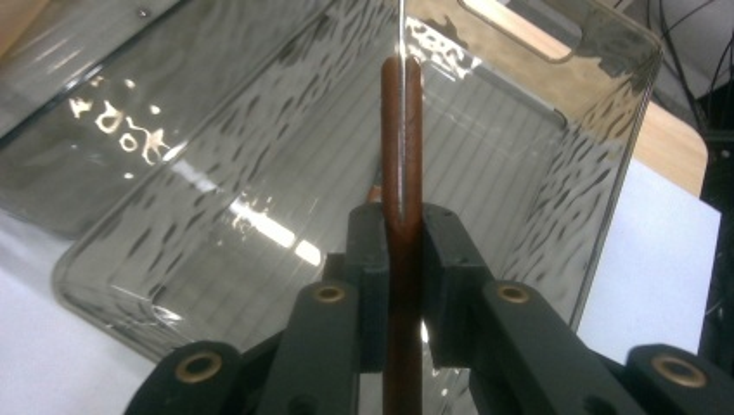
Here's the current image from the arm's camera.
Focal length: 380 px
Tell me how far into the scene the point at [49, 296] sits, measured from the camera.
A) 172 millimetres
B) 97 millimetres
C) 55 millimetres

A)

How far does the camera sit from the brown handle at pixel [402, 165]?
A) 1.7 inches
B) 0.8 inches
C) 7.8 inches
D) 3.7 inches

D)

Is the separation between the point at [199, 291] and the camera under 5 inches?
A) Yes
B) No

B)

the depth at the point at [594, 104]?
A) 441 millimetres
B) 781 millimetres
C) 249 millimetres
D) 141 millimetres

C)

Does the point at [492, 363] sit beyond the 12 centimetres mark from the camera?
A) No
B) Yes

A)

